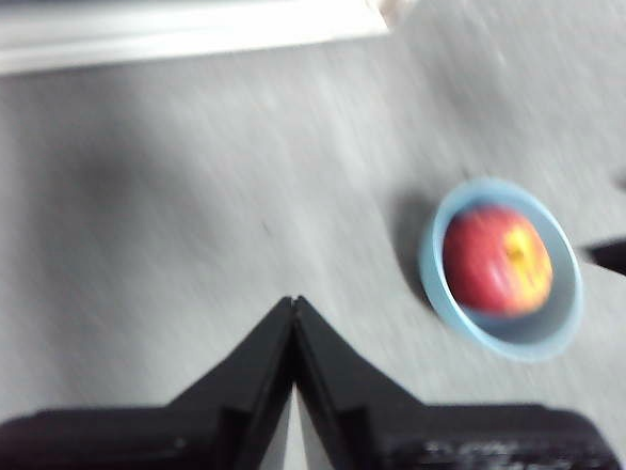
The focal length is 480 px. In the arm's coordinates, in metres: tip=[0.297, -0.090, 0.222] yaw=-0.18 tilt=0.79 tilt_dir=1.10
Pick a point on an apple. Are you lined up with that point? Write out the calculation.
Apple: at (495, 259)
Spot straight below the gripper: (204, 382)
Gap right in the image ~ 0.189 m
Gap up in the image ~ 0.079 m
Image right, in the arm's axes = (cos(yaw), sin(yaw)) = (cos(-0.18), sin(-0.18)) = (0.984, -0.179)
Image up, in the arm's axes = (-sin(yaw), cos(yaw)) = (0.179, 0.984)
Move = gap right * image right + gap up * image up = 0.189 * (0.984, -0.179) + 0.079 * (0.179, 0.984) = (0.200, 0.044) m
Goal = tip + move = (0.297, -0.090) + (0.200, 0.044) = (0.497, -0.046) m
Distance to move = sqrt(0.200**2 + 0.044**2) = 0.205 m
Lined up (within 0.02 m)? 0.205 >= 0.02, so no
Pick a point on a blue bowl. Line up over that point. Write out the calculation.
Blue bowl: at (558, 328)
Spot straight below the gripper: (204, 382)
Gap right in the image ~ 0.239 m
Gap up in the image ~ 0.035 m
Image right, in the arm's axes = (cos(yaw), sin(yaw)) = (cos(-0.18), sin(-0.18)) = (0.984, -0.179)
Image up, in the arm's axes = (-sin(yaw), cos(yaw)) = (0.179, 0.984)
Move = gap right * image right + gap up * image up = 0.239 * (0.984, -0.179) + 0.035 * (0.179, 0.984) = (0.241, -0.008) m
Goal = tip + move = (0.297, -0.090) + (0.241, -0.008) = (0.538, -0.098) m
Distance to move = sqrt(0.241**2 + (-0.008)**2) = 0.241 m
Lined up before the move (within 0.02 m)? 0.241 >= 0.02, so no
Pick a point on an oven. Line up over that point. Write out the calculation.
Oven: at (178, 20)
Spot straight below the gripper: (204, 382)
Gap right in the image ~ -0.039 m
Gap up in the image ~ 0.224 m
Image right, in the arm's axes = (cos(yaw), sin(yaw)) = (cos(-0.18), sin(-0.18)) = (0.984, -0.179)
Image up, in the arm's axes = (-sin(yaw), cos(yaw)) = (0.179, 0.984)
Move = gap right * image right + gap up * image up = -0.039 * (0.984, -0.179) + 0.224 * (0.179, 0.984) = (0.002, 0.227) m
Goal = tip + move = (0.297, -0.090) + (0.002, 0.227) = (0.299, 0.137) m
Distance to move = sqrt(0.002**2 + 0.227**2) = 0.227 m
Lined up before the move (within 0.02 m)? 0.227 >= 0.02, so no
